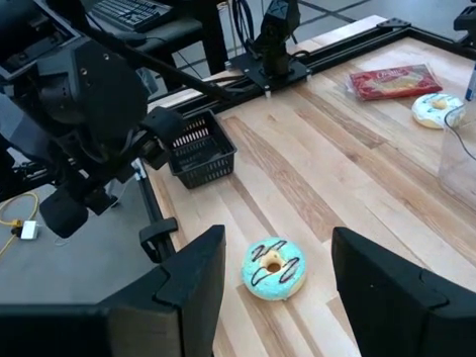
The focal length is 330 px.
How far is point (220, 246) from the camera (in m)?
0.091
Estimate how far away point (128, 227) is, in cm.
181.6
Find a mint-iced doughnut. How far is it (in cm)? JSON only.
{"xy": [274, 266], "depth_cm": 41.2}
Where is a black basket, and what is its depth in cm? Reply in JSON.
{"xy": [204, 150], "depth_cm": 63.8}
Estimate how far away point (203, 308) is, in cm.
7.6
